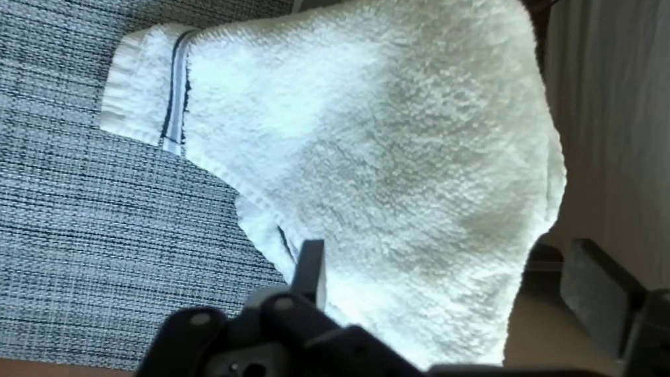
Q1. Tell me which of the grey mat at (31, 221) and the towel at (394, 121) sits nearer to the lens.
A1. The towel

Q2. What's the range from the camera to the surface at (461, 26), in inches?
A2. Roughly 5.9 inches

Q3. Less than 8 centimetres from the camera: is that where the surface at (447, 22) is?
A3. No

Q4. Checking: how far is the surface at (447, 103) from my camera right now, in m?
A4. Roughly 0.153 metres

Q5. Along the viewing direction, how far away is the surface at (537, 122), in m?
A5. Roughly 0.165 metres

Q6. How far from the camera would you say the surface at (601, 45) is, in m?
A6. Roughly 0.537 metres

